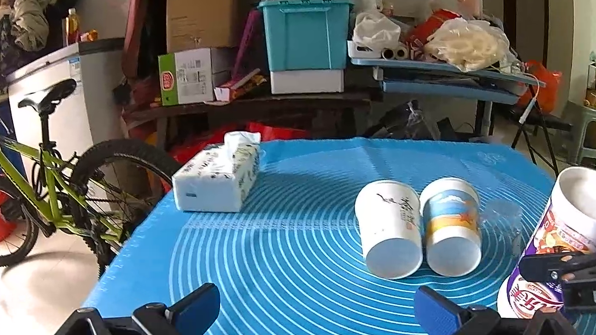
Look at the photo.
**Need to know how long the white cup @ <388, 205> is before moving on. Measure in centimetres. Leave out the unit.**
9.2

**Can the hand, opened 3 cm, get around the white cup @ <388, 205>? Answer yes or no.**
no

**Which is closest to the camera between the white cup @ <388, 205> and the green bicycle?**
white cup

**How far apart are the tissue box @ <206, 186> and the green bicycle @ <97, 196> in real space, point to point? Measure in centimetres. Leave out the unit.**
61.3

